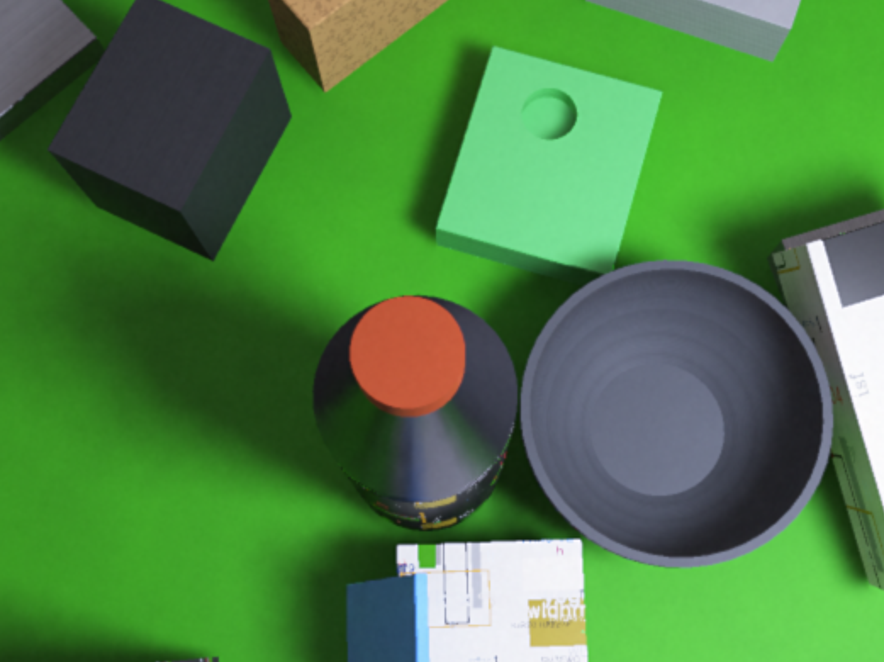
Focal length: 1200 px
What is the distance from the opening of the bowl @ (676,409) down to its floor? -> 4.5 centimeters.
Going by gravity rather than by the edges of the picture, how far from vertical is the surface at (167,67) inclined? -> 90°.
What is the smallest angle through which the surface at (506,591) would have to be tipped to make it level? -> 0°.
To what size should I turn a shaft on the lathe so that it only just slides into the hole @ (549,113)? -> 2.3 centimeters.
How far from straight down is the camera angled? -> 14°.
